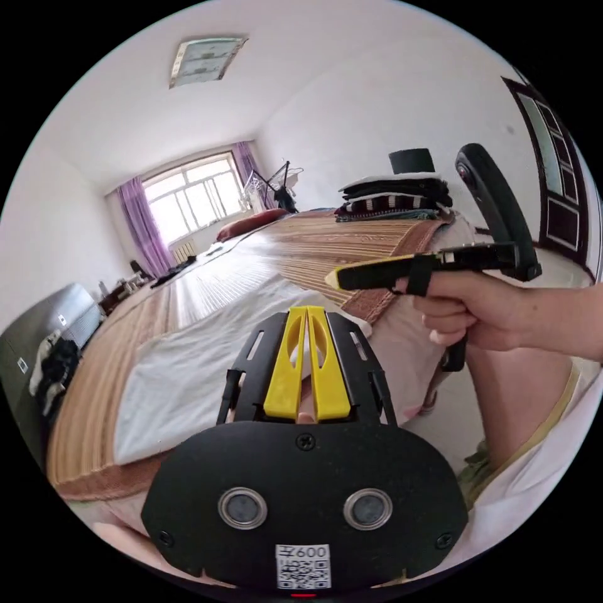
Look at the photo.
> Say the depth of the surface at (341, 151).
103.5 inches
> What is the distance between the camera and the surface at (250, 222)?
71.7 inches
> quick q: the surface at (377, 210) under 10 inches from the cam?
no
